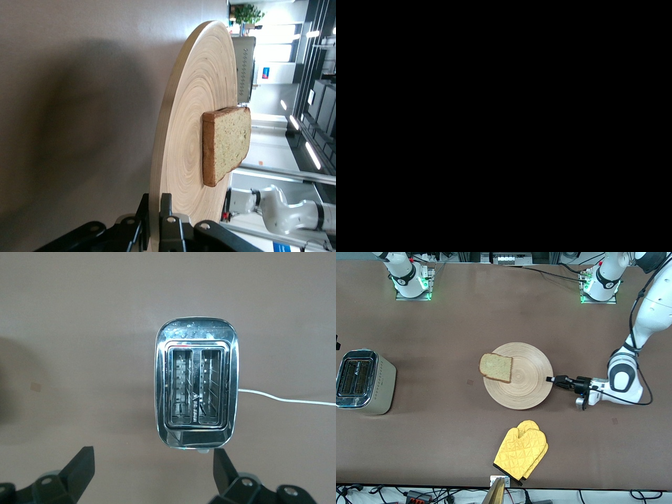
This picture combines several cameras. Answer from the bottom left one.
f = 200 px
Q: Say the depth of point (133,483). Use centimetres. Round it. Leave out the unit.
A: 60
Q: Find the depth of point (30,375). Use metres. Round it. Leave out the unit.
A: 0.56
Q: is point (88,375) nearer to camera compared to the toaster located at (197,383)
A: No.
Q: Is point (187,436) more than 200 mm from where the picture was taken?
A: Yes.
